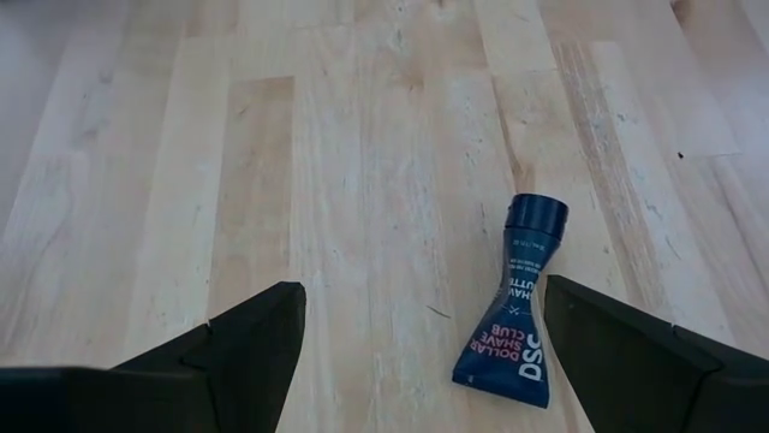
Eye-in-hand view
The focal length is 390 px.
If the frame stays fixed, which way must the picture move to put the round dark cap at pixel (x=537, y=212) in the centre, left or right?
[A] right
[B] left
B
One statement says the dark blue travel-size tube is right of the image centre; another says it is left. Which should be rejected, the first or the second?
[A] the first
[B] the second
B
Which gripper side, left or right, should face the round dark cap at pixel (x=537, y=212) for a sideways push, as the camera sees it?
[A] right
[B] left
A
If this image were rotated 180 degrees, which side of the dark blue travel-size tube would the gripper be on, right or left?
[A] left
[B] right
B
Viewed upside down, would the dark blue travel-size tube look lower in the photo than the round dark cap at pixel (x=537, y=212)?
[A] yes
[B] no
B
